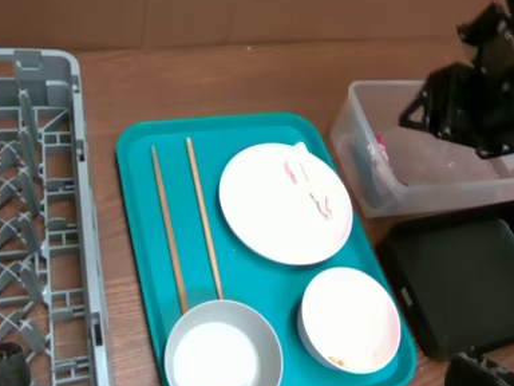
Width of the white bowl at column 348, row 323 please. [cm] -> 12.3
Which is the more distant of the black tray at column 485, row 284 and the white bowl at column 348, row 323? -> black tray
